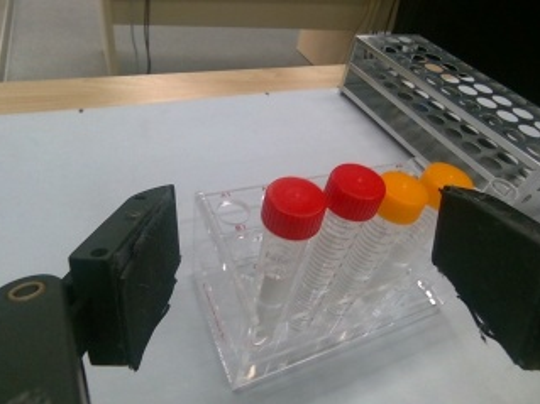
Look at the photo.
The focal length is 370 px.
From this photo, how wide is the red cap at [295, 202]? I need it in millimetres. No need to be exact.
Roughly 19 mm
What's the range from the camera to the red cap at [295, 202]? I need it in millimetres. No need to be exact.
Roughly 119 mm
